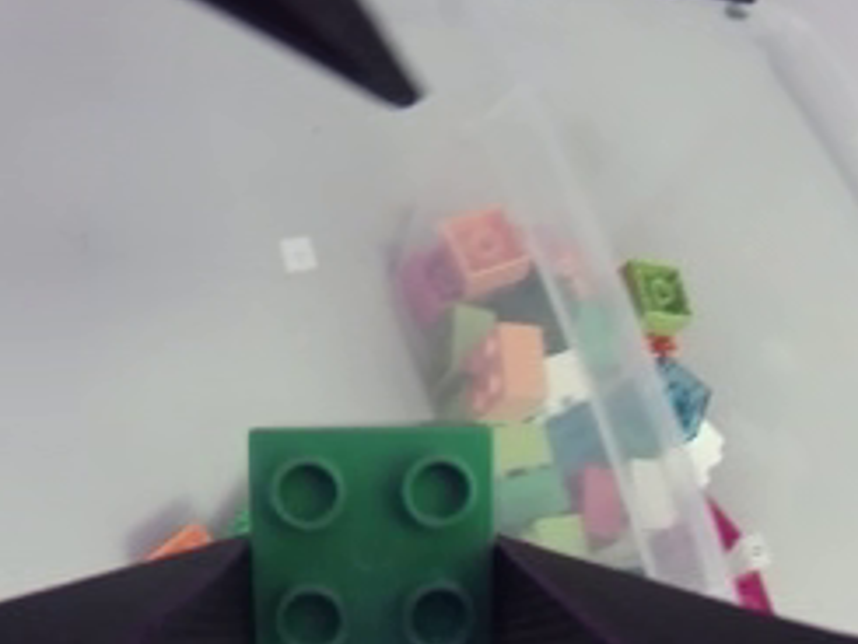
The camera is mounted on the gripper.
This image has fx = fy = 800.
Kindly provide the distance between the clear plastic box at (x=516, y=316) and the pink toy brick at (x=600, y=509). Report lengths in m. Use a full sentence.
Measured point to point, the clear plastic box at (x=516, y=316) and the pink toy brick at (x=600, y=509) are 0.072 m apart.

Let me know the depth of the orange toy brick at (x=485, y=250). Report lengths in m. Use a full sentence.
The scene depth at the orange toy brick at (x=485, y=250) is 0.279 m.

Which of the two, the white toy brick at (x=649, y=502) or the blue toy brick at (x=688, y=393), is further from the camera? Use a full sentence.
Comparing the white toy brick at (x=649, y=502) with the blue toy brick at (x=688, y=393), the object at greater depth is the blue toy brick.

